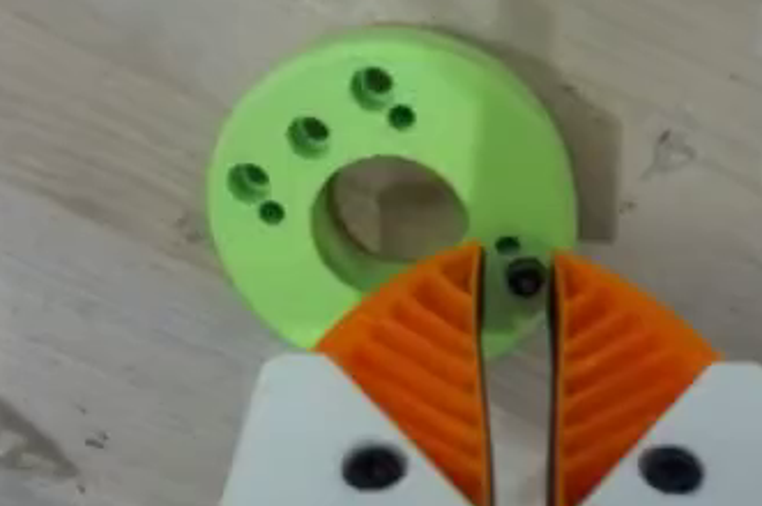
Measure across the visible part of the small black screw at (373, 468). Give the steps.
Real size ≈ 1.1 cm
Opposite edges: (344, 468), (404, 468)
Size in pixels = 404 - 344 = 60 px
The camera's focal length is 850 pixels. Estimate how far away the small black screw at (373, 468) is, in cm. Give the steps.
Depth = focal length × real size / size in pixels = 850 × 1.1 / 60 = 15.6 cm
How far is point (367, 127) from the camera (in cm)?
18.8
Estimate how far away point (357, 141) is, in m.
0.19
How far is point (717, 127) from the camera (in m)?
0.21
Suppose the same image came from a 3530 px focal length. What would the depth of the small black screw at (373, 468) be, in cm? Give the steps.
Depth = focal length × real size / size in pixels = 3530 × 1.1 / 60 = 64.7 cm
